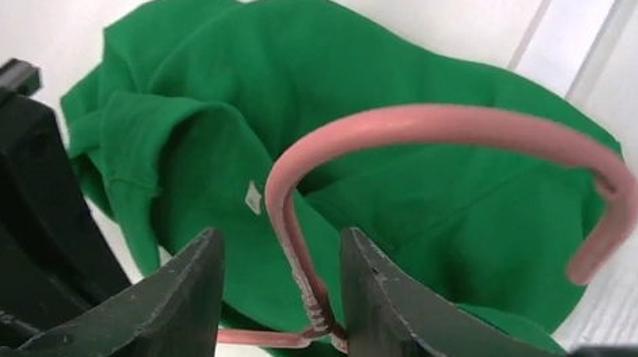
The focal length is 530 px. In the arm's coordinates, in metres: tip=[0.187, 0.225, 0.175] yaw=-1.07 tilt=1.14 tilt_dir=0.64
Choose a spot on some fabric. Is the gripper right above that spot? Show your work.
Fabric: at (207, 83)
Going straight down, the gripper lands at: (370, 271)
Error right in the picture: about -0.077 m
Error up in the picture: about 0.100 m
Picture right, in the arm's axes = (cos(yaw), sin(yaw)) = (cos(-1.07), sin(-1.07)) = (0.480, -0.877)
Picture up, in the arm's axes = (-sin(yaw), cos(yaw)) = (0.877, 0.480)
Move = error right * picture right + error up * picture up = -0.077 * (0.480, -0.877) + 0.100 * (0.877, 0.480) = (0.051, 0.116) m
Target = tip + move = (0.187, 0.225) + (0.051, 0.116) = (0.238, 0.341) m
Length of the move = sqrt(0.051^2 + 0.116^2) = 0.127 m
Lined up (within 0.02 m)? 0.127 >= 0.02, so no
